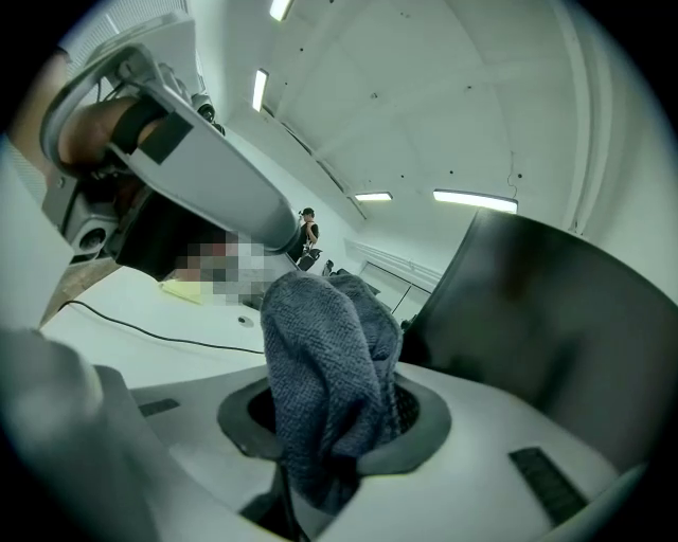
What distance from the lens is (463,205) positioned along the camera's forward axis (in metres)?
2.37

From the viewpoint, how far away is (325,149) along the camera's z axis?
11.144ft

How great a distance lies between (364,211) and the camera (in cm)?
541.9

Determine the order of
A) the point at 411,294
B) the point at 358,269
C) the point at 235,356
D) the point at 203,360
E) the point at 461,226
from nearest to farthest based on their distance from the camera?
the point at 203,360 → the point at 235,356 → the point at 461,226 → the point at 411,294 → the point at 358,269

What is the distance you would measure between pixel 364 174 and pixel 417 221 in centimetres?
183.3

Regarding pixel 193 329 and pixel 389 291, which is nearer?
pixel 193 329

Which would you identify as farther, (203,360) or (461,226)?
(461,226)

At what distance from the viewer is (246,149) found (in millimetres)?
3094

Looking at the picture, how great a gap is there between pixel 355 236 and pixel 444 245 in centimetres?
316.4

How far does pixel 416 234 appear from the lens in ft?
11.97

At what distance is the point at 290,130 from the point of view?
10.729 ft

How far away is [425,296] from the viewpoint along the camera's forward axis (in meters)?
3.33

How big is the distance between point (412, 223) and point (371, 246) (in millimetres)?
1281

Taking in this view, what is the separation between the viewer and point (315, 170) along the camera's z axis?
4.20 metres

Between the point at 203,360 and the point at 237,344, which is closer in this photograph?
the point at 203,360

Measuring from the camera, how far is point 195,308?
1.373 feet

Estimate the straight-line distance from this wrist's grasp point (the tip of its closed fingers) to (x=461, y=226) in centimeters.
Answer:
381.2

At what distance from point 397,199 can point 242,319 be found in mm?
4226

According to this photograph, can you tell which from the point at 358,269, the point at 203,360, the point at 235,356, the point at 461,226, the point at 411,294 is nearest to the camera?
the point at 203,360

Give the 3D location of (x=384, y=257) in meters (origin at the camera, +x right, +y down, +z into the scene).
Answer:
(1.203, -0.463, 4.125)

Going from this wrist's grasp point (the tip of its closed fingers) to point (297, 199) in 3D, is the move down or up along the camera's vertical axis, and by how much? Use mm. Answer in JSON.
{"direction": "up", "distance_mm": 2202}

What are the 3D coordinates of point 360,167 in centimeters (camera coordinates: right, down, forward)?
(54.5, -265.6, 348.9)

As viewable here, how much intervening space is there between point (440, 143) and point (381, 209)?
289.0cm

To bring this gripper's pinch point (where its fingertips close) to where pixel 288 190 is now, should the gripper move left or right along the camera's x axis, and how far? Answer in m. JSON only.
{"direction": "left", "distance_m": 1.371}

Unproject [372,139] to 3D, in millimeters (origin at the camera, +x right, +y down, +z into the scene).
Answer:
(635, -2565, 2440)

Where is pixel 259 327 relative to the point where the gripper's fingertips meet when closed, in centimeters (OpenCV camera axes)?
(-30.8, 15.5, 47.3)

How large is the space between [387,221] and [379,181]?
140.6 centimetres
